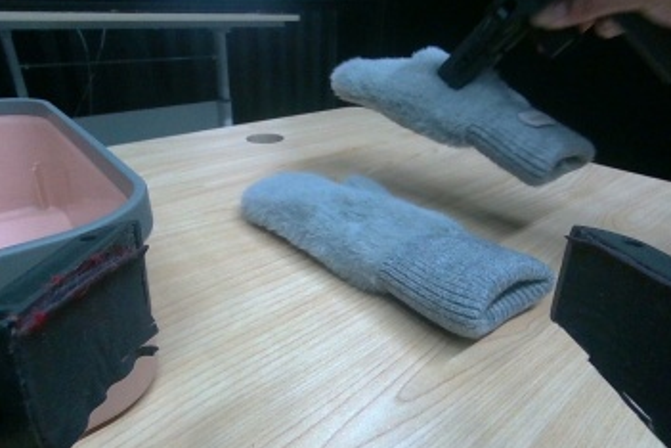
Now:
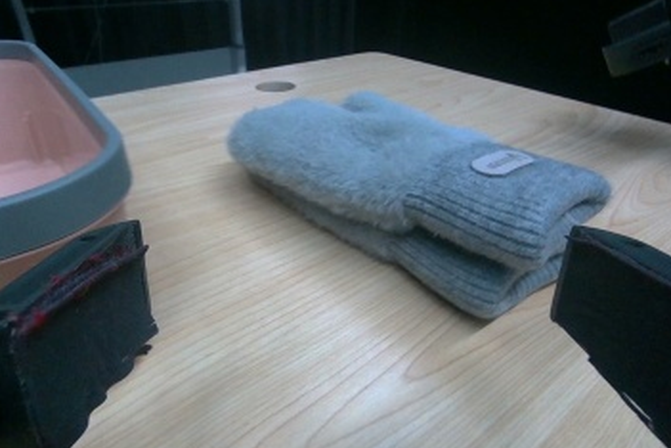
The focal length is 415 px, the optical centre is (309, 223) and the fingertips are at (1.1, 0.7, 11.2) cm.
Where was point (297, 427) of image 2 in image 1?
[301, 447]
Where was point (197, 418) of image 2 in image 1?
[207, 441]
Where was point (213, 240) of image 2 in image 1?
[214, 279]
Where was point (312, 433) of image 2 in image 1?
out of view
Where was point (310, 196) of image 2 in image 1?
[306, 247]
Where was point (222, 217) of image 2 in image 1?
[222, 258]
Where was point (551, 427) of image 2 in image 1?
[530, 440]
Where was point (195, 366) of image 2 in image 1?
[203, 394]
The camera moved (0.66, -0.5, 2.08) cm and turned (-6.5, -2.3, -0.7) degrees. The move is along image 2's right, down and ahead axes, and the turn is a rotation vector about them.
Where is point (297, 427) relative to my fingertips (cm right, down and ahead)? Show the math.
Match in image 1: (301, 447)
Lens distortion: small
With the camera's turn undone = (301, 447) rotated by (6.5, 2.3, 0.7) degrees = (315, 389)
Disparity in y = 389 - 427 = -38 px
Pixels from centre = 389 - 223 = 166 px
Depth = (focal length × move down - pixels from centre × move ahead) / disparity = (415 × (-0.5) - 166 × 2.08) / (-38) = (-207.5 - 345.28) / (-38) = -552.78 / (-38) = 14.5 cm
Right of the camera = (x - centre x) × depth / focal length = (297 - 309) × 14.5 / 415 = -0.4 cm
Down from the camera = (y - centre y) × depth / focal length = (427 - 223) × 14.5 / 415 = 7.1 cm
From the fingertips = (right, down, depth) - fingertips = (-0.4, 7.1, 14.5) - (1.1, 0.7, 11.2) = (-1.5, 6.4, 3.3) cm
Would the fingertips close on that exact spot? no
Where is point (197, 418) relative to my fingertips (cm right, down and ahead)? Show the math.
Match in image 1: (207, 441)
Lens distortion: small
With the camera's turn undone = (207, 441) rotated by (6.5, 2.3, 0.7) degrees = (227, 381)
Disparity in y = 381 - 418 = -37 px
Pixels from centre = 381 - 223 = 158 px
Depth = (focal length × move down - pixels from centre × move ahead) / disparity = (415 × (-0.5) - 158 × 2.08) / (-37) = (-207.5 - 328.64) / (-37) = -536.14 / (-37) = 14.5 cm
Right of the camera = (x - centre x) × depth / focal length = (197 - 309) × 14.5 / 415 = -3.9 cm
Down from the camera = (y - centre y) × depth / focal length = (418 - 223) × 14.5 / 415 = 6.8 cm
From the fingertips = (right, down, depth) - fingertips = (-3.9, 6.8, 14.5) - (1.1, 0.7, 11.2) = (-5.0, 6.1, 3.3) cm
Would the fingertips close on that exact spot? no
